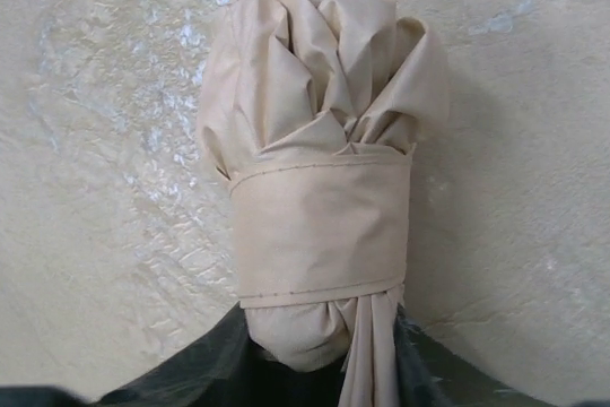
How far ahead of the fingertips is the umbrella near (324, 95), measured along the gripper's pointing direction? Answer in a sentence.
The forward distance from the fingertips along the gripper's axis to the umbrella near (324, 95) is 12 mm.
